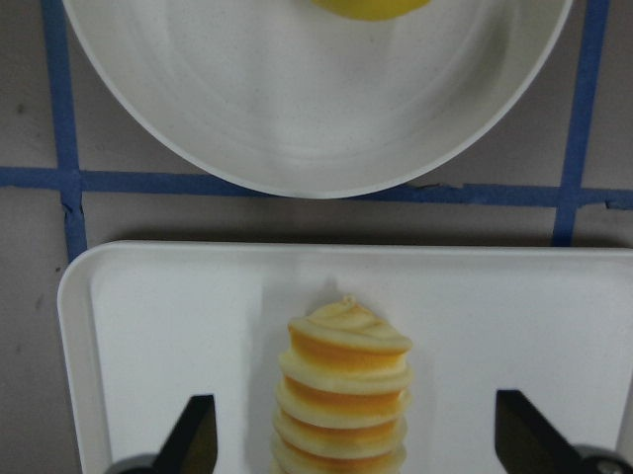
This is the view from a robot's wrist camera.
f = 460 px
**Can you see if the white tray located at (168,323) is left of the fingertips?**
yep

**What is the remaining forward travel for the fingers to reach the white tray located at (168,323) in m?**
0.077 metres in the pointing direction.

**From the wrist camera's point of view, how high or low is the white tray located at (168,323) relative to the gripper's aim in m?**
The white tray located at (168,323) is 0.005 metres up.

